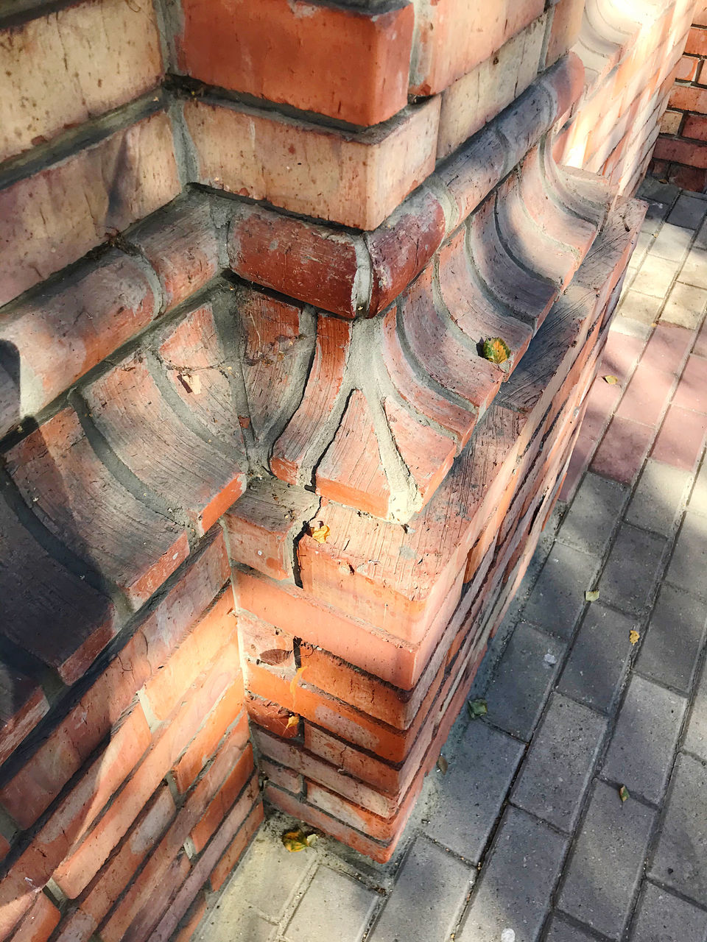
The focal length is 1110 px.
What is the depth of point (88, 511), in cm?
87.8
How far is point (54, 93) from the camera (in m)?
0.78
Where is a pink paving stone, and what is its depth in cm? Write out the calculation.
Location: (623, 450)
Endpoints: (606, 477), (640, 422)
Size in pixels = √((640 − 606)² + (477 − 422)²) = 65 px
True size ≈ 11.7 cm
Depth = focal length × true size ÷ size in pixels = 1110 × 11.7 ÷ 65 = 199.8 cm
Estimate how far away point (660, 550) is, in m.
1.84
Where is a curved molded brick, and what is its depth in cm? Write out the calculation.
Location: (95, 508)
Endpoints: (26, 439), (163, 581)
Size in pixels = √((163 − 26)² + (581 − 439)²) = 197 px
True size ≈ 15.5 cm
Depth = focal length × true size ÷ size in pixels = 1110 × 15.5 ÷ 197 = 87.3 cm
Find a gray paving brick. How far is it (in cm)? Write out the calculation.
Location: (472, 790)
Endpoints: (450, 848), (495, 729)
Size in pixels = √((495 − 450)² + (848 − 729)²) = 127 px
True size ≈ 17.3 cm
Depth = focal length × true size ÷ size in pixels = 1110 × 17.3 ÷ 127 = 151.2 cm
